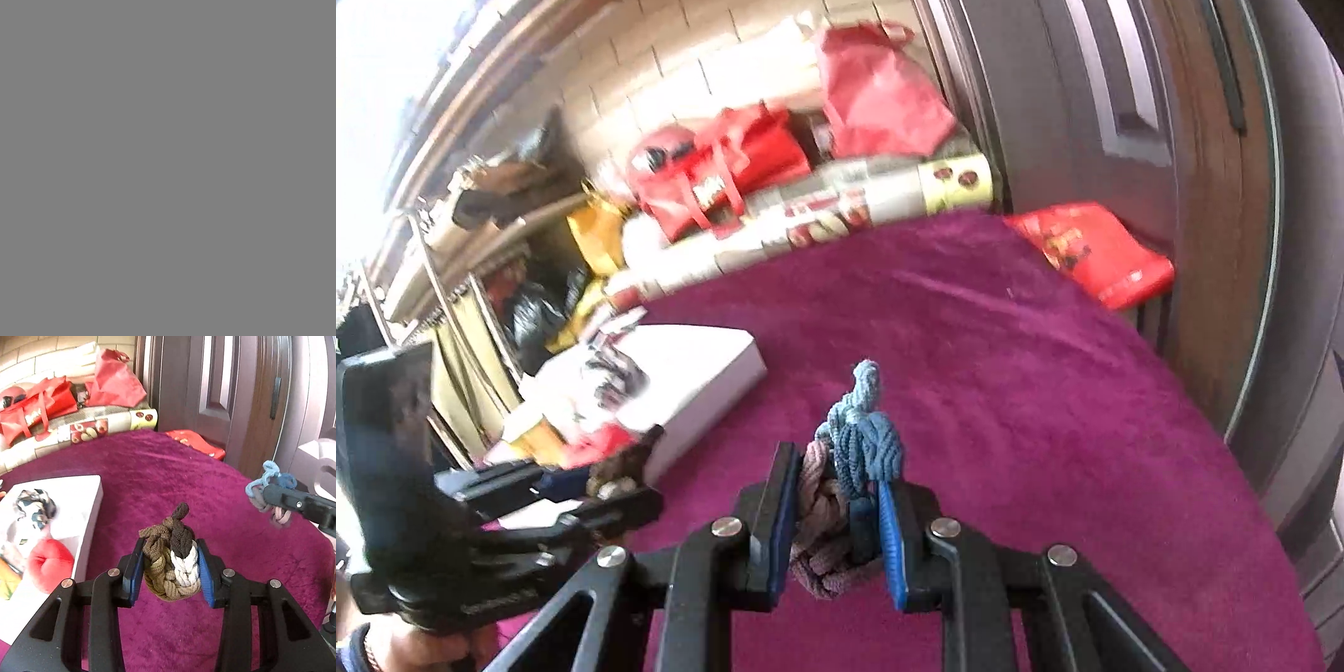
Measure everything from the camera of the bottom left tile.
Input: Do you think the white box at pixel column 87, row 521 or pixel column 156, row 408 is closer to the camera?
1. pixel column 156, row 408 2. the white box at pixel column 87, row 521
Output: 2
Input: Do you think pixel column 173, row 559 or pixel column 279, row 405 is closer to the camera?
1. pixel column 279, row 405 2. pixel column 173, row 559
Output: 2
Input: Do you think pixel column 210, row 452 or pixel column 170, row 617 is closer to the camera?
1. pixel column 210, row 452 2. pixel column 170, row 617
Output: 2
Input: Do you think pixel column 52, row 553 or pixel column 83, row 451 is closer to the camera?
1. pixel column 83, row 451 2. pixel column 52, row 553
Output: 2
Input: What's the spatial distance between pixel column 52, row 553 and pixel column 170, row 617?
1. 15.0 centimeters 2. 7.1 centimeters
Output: 1
